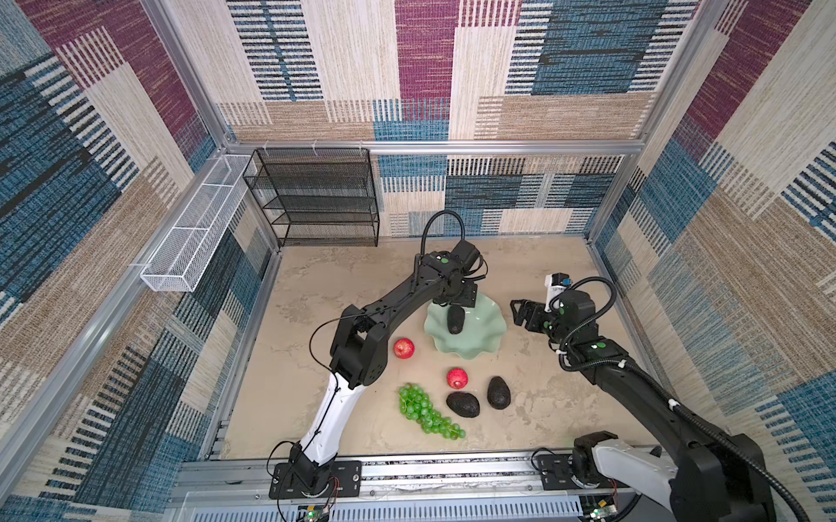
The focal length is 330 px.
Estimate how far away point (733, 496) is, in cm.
42.1
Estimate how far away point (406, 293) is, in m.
0.62
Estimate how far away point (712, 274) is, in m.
0.76
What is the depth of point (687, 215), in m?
0.82
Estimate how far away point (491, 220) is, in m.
1.23
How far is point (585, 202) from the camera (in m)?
1.16
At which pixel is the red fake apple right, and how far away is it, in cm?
(457, 378), 84.7 cm
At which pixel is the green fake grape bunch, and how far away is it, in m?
(415, 405), 0.812 m
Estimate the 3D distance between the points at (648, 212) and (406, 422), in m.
0.90
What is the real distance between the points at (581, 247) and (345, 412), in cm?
99.7
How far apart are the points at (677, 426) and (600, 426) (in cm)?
42.3
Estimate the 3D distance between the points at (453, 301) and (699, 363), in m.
0.61
